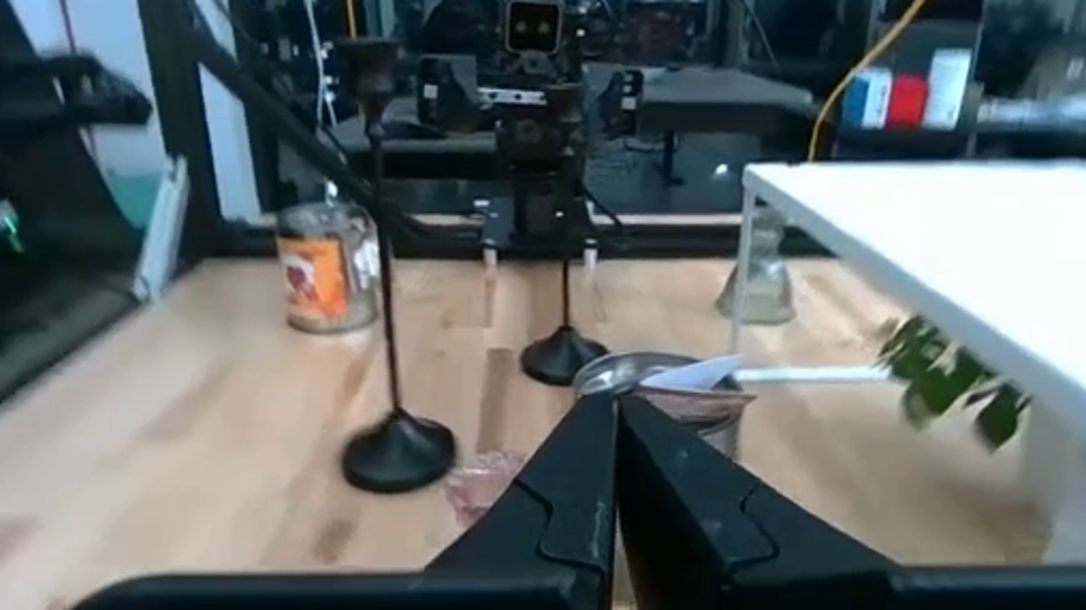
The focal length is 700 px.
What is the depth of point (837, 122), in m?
2.33
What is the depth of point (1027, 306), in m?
0.24
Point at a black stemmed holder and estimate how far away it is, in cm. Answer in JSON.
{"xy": [400, 453], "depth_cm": 39.3}
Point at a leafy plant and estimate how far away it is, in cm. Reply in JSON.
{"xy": [950, 382], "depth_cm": 35.5}
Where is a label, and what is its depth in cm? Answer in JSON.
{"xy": [314, 261], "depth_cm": 55.8}
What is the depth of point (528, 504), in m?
0.07
